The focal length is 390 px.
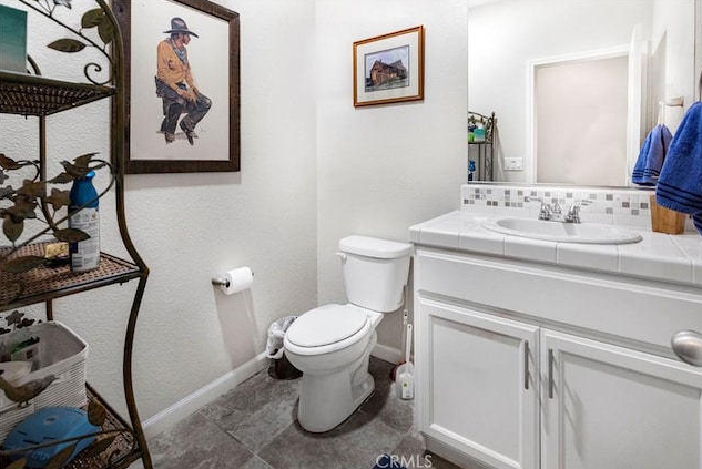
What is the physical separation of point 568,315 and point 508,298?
0.57 ft

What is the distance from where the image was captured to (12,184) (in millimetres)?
1206

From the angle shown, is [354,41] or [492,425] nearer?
[492,425]

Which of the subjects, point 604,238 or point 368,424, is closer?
point 604,238

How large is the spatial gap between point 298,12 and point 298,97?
1.51 ft

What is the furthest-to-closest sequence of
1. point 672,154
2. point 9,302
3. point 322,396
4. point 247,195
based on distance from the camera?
point 247,195 → point 322,396 → point 672,154 → point 9,302

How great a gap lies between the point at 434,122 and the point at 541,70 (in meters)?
0.52

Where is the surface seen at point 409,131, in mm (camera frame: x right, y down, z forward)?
(309, -543, 2046)

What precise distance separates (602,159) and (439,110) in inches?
29.7

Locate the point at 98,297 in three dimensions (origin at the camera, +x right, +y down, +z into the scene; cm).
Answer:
(-92, 23, 142)

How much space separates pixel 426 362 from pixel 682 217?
1.02 meters

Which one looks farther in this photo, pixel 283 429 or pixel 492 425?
pixel 283 429

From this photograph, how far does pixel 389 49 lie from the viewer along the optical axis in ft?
6.76

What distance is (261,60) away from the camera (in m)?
2.00

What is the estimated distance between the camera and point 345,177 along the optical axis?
230 centimetres

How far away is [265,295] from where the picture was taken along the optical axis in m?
2.14

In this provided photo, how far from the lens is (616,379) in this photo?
1.11m

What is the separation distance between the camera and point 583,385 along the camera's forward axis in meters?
1.16

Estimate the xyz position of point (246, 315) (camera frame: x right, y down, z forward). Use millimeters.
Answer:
(-544, 423, 2032)

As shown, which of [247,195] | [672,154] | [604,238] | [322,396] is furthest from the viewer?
[247,195]

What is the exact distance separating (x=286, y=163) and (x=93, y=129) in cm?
99

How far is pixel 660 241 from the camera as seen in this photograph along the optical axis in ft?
4.09

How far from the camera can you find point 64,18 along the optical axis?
1.29 m
